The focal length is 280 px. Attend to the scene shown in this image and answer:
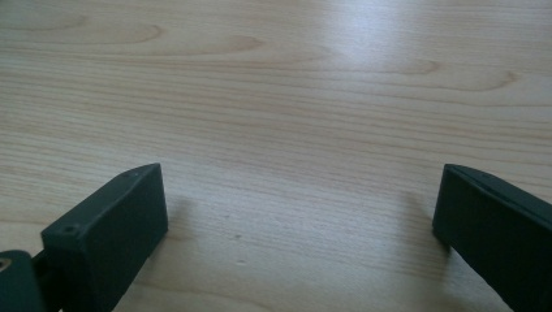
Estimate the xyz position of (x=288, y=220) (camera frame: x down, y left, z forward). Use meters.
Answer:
(0.022, -0.004, 0.097)

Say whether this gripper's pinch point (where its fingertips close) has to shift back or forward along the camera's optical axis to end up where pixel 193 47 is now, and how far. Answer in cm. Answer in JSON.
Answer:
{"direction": "forward", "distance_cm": 2.4}

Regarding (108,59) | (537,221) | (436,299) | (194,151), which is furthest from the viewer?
(108,59)

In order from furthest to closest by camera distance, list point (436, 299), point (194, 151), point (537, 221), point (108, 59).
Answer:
point (108, 59), point (194, 151), point (436, 299), point (537, 221)

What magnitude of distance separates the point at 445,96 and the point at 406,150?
34 mm

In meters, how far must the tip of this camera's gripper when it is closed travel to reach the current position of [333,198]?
0.019

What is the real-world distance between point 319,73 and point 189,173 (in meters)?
0.072

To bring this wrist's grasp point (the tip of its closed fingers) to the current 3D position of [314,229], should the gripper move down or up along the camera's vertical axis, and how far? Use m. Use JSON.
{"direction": "down", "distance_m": 0.018}

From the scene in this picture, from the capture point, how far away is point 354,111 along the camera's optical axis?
0.118m

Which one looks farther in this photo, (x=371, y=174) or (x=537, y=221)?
(x=371, y=174)

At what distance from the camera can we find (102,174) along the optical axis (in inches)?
4.16

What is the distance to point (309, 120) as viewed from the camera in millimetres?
116

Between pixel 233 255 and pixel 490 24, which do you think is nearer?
pixel 233 255

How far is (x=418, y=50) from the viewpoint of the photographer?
5.30 inches

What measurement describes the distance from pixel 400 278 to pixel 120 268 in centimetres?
8.0

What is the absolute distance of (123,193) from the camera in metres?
0.065

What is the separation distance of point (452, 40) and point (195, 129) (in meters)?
0.129

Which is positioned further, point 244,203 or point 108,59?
point 108,59

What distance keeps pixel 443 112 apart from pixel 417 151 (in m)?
0.024

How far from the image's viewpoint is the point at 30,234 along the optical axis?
9.6 cm

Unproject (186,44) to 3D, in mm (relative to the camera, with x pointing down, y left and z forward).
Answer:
(-54, 43, 137)

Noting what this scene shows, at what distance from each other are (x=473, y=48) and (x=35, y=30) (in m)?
0.217

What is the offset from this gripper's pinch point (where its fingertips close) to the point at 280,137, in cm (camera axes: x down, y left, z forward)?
(-1.4, 0.7, 0.0)

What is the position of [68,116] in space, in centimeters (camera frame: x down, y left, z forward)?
(-1.7, 8.7, 11.8)

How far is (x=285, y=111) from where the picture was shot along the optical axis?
4.66 inches

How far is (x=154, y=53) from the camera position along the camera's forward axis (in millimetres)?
134

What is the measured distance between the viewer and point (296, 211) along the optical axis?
99 millimetres
